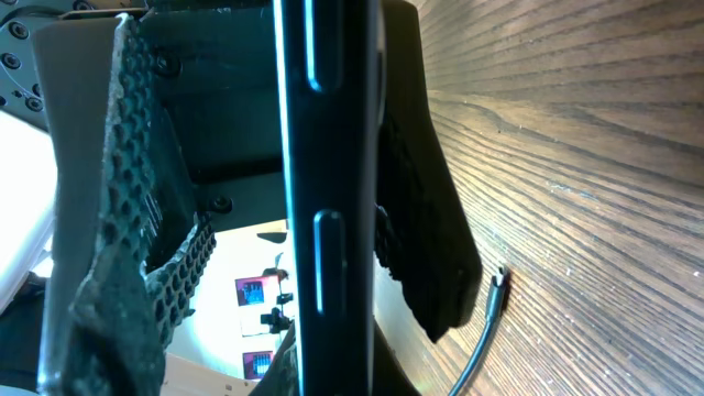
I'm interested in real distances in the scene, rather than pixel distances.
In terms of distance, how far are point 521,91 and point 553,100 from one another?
22mm

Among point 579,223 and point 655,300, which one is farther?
point 579,223

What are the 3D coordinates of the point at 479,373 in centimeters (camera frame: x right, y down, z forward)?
(8.4, 11.4, 22.9)

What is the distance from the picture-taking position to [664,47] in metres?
0.11

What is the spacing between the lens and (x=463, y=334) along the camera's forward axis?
0.25 m

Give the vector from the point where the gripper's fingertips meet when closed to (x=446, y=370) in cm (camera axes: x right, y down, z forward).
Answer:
(7.5, 10.0, 18.0)

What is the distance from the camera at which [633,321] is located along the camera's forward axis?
4.95 inches

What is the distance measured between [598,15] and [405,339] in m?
0.32

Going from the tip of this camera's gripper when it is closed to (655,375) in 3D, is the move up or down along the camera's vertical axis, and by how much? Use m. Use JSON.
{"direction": "down", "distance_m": 0.026}

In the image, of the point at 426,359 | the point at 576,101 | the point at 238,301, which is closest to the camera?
the point at 576,101

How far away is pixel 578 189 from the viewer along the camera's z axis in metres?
0.14

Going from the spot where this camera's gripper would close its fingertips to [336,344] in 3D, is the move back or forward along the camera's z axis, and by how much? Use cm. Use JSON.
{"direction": "back", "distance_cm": 3.9}

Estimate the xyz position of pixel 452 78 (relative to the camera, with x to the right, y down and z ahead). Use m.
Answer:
(0.068, -0.077, 0.233)

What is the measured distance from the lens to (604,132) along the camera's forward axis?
5.15 inches

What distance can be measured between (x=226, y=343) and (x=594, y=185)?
10.423 feet

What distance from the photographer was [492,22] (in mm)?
189

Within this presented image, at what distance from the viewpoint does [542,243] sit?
0.17 meters

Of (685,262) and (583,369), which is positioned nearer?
(685,262)

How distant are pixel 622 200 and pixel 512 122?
0.225 feet

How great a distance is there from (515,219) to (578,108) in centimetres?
6.4

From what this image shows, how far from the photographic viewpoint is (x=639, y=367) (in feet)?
0.41

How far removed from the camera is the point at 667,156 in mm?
111

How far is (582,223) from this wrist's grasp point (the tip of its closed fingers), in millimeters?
109

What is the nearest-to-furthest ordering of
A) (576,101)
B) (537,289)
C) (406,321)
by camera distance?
(576,101) < (537,289) < (406,321)

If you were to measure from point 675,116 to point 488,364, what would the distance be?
0.553 ft

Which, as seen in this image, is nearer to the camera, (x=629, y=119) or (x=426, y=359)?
(x=629, y=119)

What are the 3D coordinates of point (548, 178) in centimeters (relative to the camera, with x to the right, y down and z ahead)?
(9.0, -0.8, 16.0)
